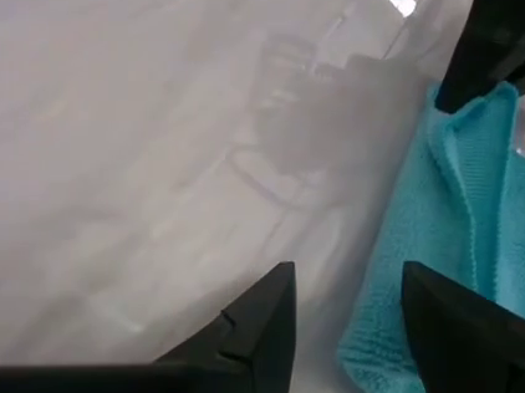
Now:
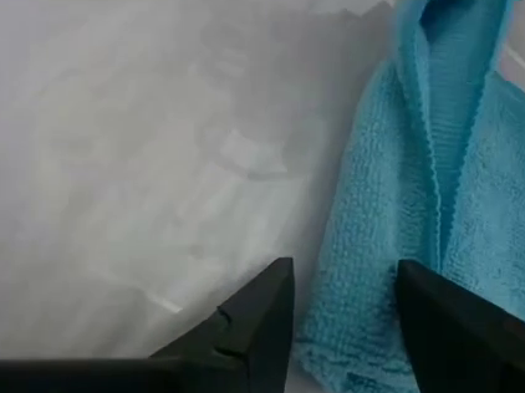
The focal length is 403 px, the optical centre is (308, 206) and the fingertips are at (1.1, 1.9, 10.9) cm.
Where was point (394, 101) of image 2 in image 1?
[431, 166]
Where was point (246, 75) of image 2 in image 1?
[295, 127]
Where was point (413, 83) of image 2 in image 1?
[444, 158]
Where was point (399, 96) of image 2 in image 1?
[434, 164]
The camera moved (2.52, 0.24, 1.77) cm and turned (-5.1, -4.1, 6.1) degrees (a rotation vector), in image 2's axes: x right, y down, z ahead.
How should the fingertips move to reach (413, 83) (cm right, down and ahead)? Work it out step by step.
In image 1: (444, 158)
Lens distortion: small
Corrected for the turn = (444, 158) rotated by (5.1, 4.1, -6.1) degrees = (471, 103)
Parallax in x = 471 - 413 = 58 px
Pixels from centre = 471 - 308 = 163 px
Depth = (focal length * move right - pixels from centre * move ahead) / parallax = (403 * 2.52 - 163 * 1.77) / 58 = (1015.56 - 288.51) / 58 = 727.05 / 58 = 12.5 cm
Right of the camera = (x - centre x) * depth / focal length = (413 - 308) * 12.5 / 403 = 3.3 cm
Down from the camera = (y - centre y) * depth / focal length = (83 - 206) * 12.5 / 403 = -3.8 cm
Offset = (right, down, depth) - fingertips = (3.3, -3.8, 12.5) - (1.1, 1.9, 10.9) = (2.2, -5.7, 1.6) cm
Between the fingers? no
